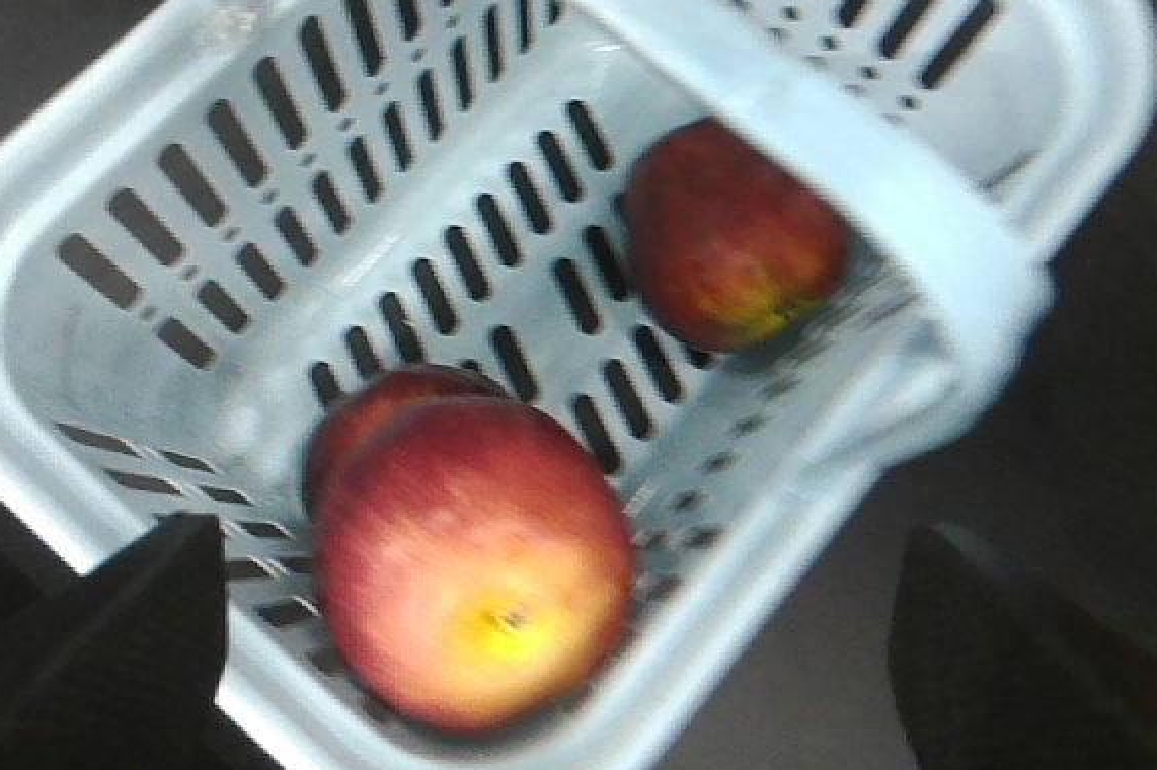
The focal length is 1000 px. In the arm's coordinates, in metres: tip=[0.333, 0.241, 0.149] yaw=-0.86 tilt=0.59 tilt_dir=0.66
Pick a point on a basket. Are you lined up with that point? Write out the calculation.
Basket: at (45, 260)
Spot straight below the gripper: (549, 576)
Error right in the image ≈ -0.116 m
Error up in the image ≈ 0.069 m
Image right, in the arm's axes = (cos(yaw), sin(yaw)) = (cos(-0.86), sin(-0.86)) = (0.652, -0.758)
Image up, in the arm's axes = (-sin(yaw), cos(yaw)) = (0.758, 0.652)
Move = error right * image right + error up * image up = -0.116 * (0.652, -0.758) + 0.069 * (0.758, 0.652) = (-0.023, 0.133) m
New position = tip + move = (0.333, 0.241) + (-0.023, 0.133) = (0.310, 0.374) m
Distance to move = sqrt((-0.023)^2 + 0.133^2) = 0.135 m
Lined up (within 0.02 m)? 0.135 >= 0.02, so no
